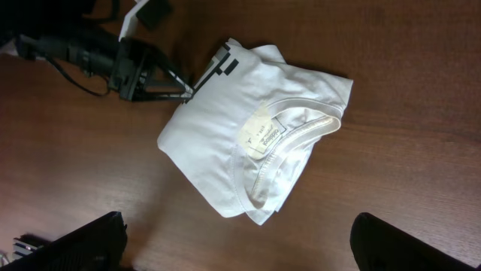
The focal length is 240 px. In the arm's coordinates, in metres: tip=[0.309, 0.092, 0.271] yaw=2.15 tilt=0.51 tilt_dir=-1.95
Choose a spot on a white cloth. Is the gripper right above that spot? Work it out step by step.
White cloth: at (239, 135)
Where the gripper would land: (296, 158)
Offset right in the image ≈ -0.080 m
Offset up in the image ≈ 0.030 m
Image right, in the arm's axes = (cos(yaw), sin(yaw)) = (cos(2.15), sin(2.15)) = (-0.547, 0.837)
Image up, in the arm's axes = (-sin(yaw), cos(yaw)) = (-0.837, -0.547)
Move = offset right × image right + offset up × image up = -0.080 × (-0.547, 0.837) + 0.030 × (-0.837, -0.547) = (0.019, -0.083) m
Target = tip + move = (0.309, 0.092) + (0.019, -0.083) = (0.328, 0.009) m
Distance to move = √(0.019² + (-0.083)²) = 0.085 m
Lined up (within 0.02 m)? 0.085 ≥ 0.02, so no
